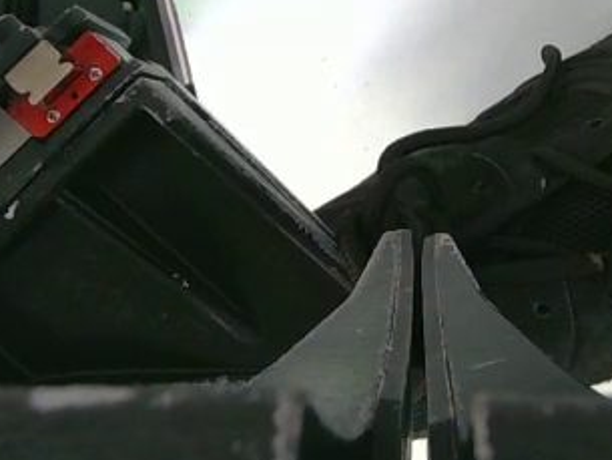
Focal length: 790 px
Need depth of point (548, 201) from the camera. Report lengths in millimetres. Depth: 172 millimetres.
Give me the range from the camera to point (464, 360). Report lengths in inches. That's 3.3 inches.
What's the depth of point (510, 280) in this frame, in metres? Its depth is about 0.166 metres.
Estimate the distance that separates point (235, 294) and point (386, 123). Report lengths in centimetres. About 19.8 centimetres.
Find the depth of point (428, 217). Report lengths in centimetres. Somewhere near 18.6 centimetres.
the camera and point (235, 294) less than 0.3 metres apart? yes
